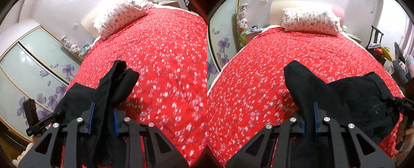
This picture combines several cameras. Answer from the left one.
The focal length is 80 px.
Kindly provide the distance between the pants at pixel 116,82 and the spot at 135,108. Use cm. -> 8.5 centimeters.
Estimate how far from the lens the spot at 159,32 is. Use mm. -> 248 millimeters.
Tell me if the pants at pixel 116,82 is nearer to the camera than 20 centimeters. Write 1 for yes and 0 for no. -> 1
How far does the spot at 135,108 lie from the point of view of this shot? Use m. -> 0.175 meters.
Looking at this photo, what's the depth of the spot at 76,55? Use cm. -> 187.3 centimeters.
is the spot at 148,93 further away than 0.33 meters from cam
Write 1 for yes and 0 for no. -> 0
